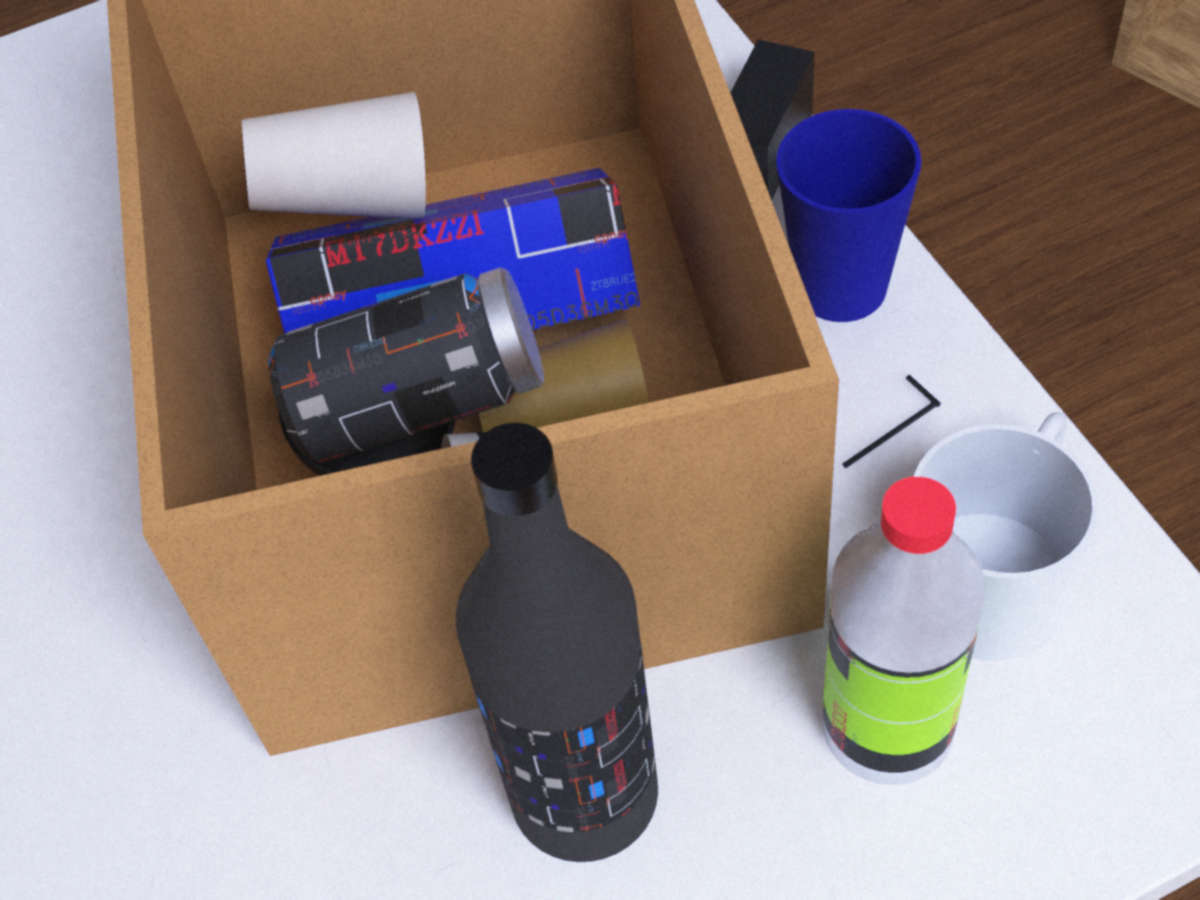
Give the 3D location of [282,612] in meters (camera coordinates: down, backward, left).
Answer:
(0.074, -0.766, 0.146)

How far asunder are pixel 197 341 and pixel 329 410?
0.343 ft

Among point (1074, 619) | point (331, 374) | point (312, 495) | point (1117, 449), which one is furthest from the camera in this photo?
point (1117, 449)

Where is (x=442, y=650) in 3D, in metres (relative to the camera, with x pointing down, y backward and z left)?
(0.099, -0.825, 0.078)

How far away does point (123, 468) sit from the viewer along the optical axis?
38.98 inches

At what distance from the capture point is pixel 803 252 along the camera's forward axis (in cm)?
96.5

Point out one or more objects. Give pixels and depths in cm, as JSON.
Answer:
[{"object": "bottle", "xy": [901, 637], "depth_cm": 72.0}, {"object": "jar", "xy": [404, 365], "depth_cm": 81.6}]

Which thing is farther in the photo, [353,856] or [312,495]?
[353,856]

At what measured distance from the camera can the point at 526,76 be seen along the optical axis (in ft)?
3.463

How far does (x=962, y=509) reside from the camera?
916 millimetres

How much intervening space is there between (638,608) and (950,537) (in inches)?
7.24

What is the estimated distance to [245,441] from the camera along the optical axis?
0.968 meters

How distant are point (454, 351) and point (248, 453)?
8.29 inches

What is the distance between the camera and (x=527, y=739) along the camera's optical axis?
717 millimetres

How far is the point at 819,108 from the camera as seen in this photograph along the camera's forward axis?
232.4 centimetres

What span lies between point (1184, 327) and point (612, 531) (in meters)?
1.484

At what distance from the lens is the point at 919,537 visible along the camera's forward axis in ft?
2.235

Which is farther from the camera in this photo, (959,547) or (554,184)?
(554,184)
